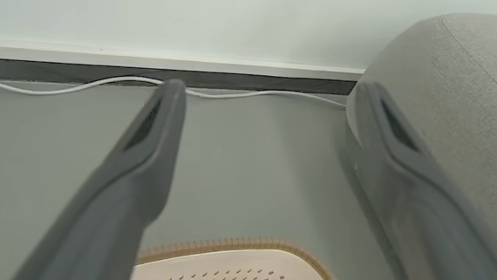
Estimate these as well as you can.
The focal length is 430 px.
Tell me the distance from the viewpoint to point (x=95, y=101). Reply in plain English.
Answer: It's roughly 62 cm from the lens.
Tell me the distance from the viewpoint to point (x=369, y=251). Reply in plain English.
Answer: It's 62 cm away.
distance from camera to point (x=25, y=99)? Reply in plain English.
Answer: 58 cm, roughly.
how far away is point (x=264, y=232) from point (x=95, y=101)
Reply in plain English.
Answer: Roughly 30 cm in a straight line.
